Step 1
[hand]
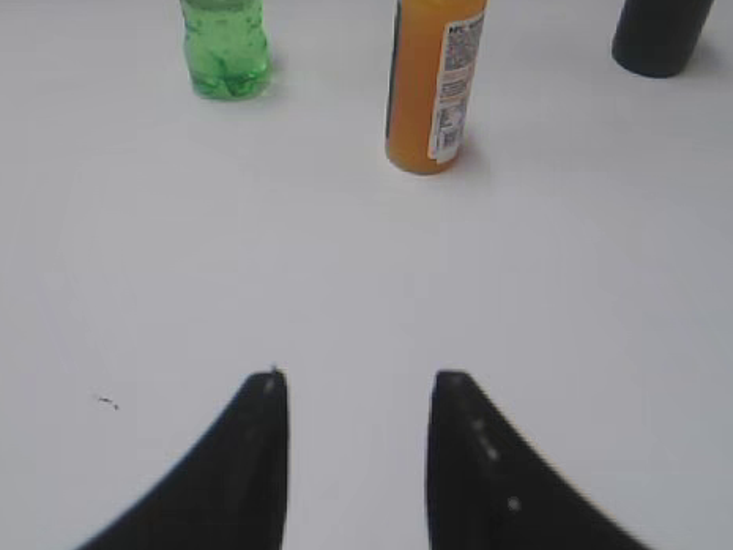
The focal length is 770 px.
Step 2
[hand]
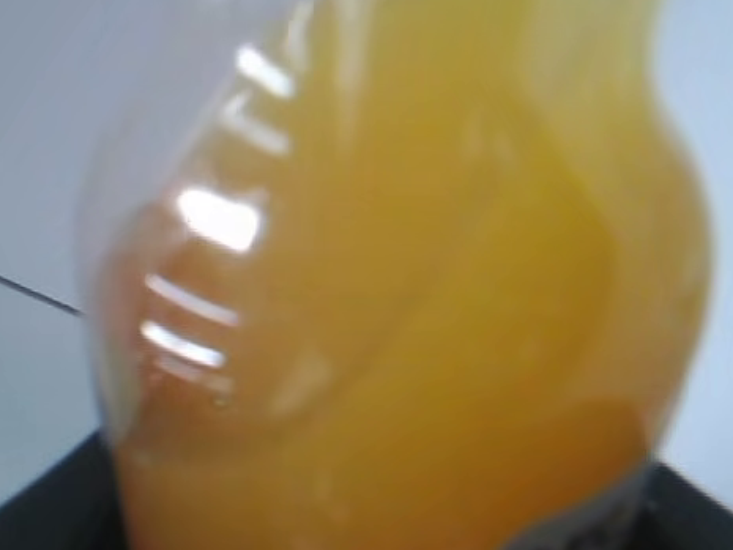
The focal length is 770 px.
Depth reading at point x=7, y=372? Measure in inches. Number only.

15.3

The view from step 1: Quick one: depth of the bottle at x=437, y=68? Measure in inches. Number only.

17.8

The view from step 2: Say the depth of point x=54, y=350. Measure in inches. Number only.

15.5

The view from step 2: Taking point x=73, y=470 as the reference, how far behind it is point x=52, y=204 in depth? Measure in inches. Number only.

10.4

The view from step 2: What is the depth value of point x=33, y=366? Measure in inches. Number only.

15.5

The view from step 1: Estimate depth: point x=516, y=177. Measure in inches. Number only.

20.7

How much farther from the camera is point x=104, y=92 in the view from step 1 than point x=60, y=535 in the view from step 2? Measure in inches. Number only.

19.0

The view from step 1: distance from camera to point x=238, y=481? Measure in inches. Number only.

3.4

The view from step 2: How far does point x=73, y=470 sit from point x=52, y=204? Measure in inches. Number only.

11.5

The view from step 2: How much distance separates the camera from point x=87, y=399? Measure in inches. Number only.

16.2

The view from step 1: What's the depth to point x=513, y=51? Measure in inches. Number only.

24.8

